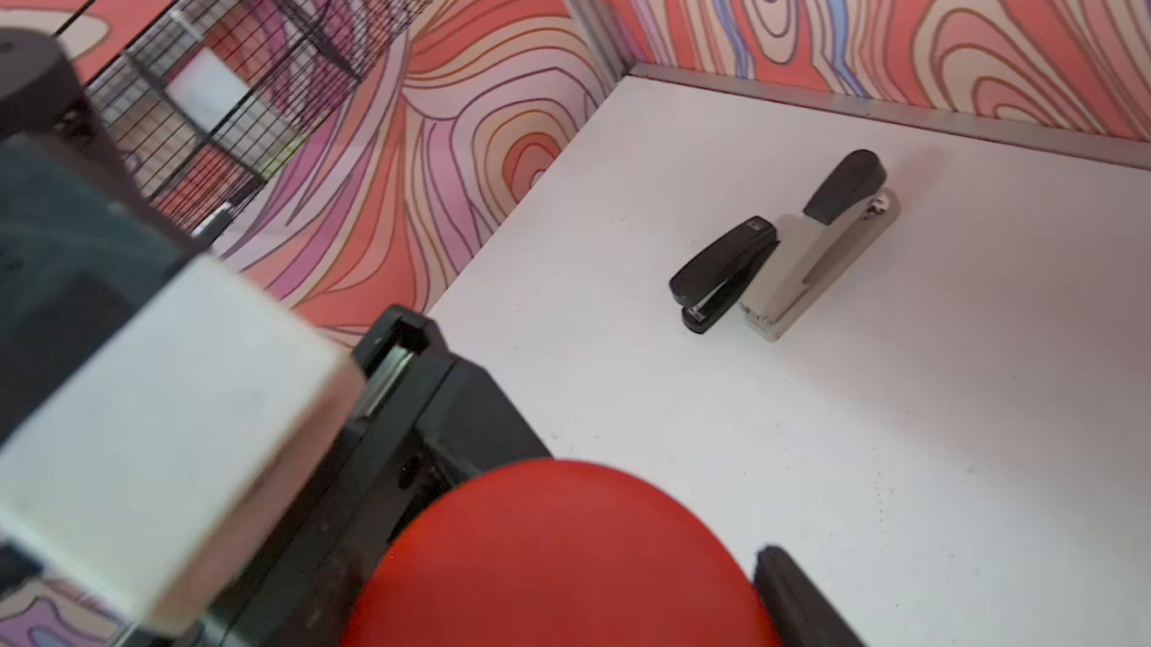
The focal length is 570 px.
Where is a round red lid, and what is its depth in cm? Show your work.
Pixel: (555, 630)
Opposite edges: (352, 613), (766, 613)
Apparent size = 766 - 352 = 414 px
Physical size ~ 5.7 cm
Distance from the camera = focal length * physical size / apparent size = 570 * 5.7 / 414 = 7.8 cm
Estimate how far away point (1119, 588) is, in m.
0.29
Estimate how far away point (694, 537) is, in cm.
8.2
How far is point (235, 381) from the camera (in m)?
0.06
